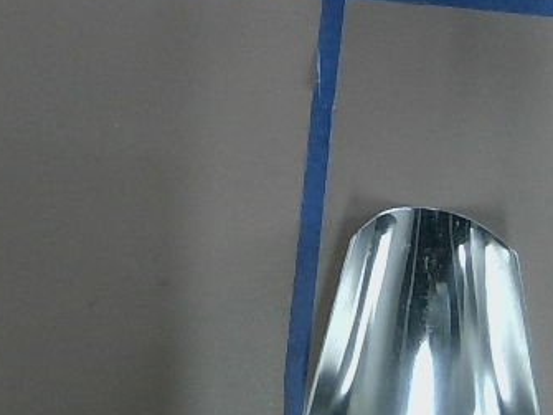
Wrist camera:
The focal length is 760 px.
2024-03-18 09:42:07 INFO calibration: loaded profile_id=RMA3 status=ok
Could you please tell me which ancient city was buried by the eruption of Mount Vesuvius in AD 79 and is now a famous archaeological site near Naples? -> Pompeii
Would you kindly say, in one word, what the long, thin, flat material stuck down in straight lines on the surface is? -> Tape
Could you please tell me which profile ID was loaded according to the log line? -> The profile ID that was loaded is RMA3.
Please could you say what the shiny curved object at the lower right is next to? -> The shiny curved object is next to a long strip of blue tape.
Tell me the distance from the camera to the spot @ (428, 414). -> 32.6 cm.
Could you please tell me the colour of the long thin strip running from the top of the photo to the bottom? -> Blue
